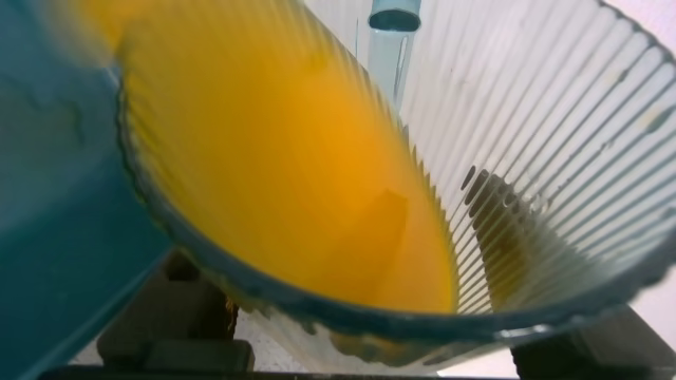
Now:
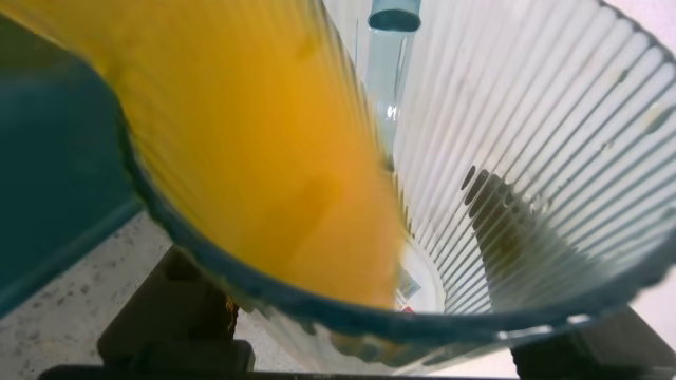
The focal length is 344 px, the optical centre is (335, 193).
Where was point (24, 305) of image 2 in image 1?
hidden
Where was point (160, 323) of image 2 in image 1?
on the gripper
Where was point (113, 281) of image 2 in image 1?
hidden
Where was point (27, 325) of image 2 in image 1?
hidden
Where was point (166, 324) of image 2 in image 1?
on the gripper
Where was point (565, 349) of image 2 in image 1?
on the gripper
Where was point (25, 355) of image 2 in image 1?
out of view
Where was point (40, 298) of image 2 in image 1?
hidden
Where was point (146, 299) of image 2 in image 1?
on the gripper
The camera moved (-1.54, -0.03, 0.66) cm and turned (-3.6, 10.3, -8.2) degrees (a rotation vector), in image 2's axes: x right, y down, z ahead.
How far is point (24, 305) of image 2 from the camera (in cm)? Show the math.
Match in image 1: hidden, so can't triangulate
Estimated depth ≈ 13.1 cm
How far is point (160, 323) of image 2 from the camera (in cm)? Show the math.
Match in image 1: it moves with the camera, so can't triangulate
Estimated depth ≈ 6.8 cm
